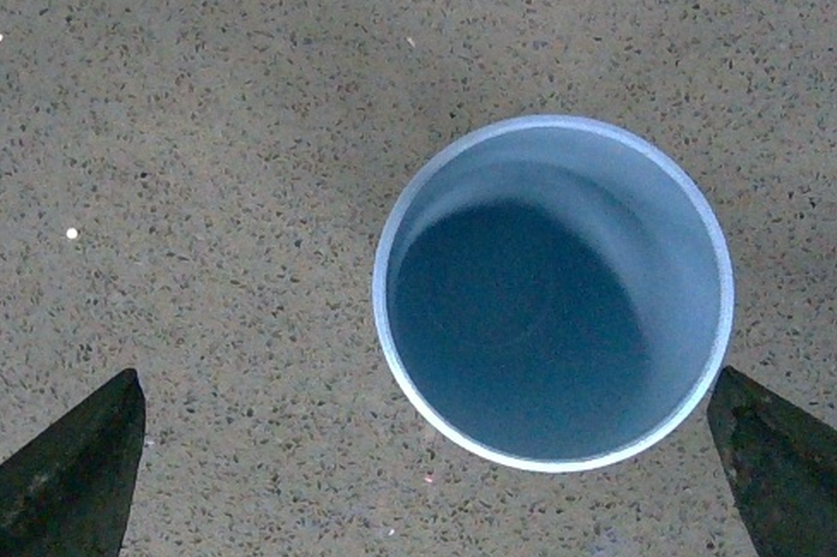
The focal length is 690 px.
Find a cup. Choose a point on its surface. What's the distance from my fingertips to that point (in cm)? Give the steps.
Where the fingertips would meet: pixel (414, 394), depth ~ 10.2 cm
Cup: pixel (554, 287), depth ~ 24.5 cm
Forward = object depth - fingertip depth = 24.5 - 10.2 = 14.3 cm
Right of the fingertips ~ 6.3 cm
Down from the fingertips ~ -0.8 cm
Straight-line distance = sqrt(forward**2 + right**2 + down**2) = sqrt(14.3**2 + 6.3**2 + (-0.8)**2) = 15.6 cm
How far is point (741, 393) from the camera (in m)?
0.09
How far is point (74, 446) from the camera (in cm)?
8.0
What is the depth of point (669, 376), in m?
0.16
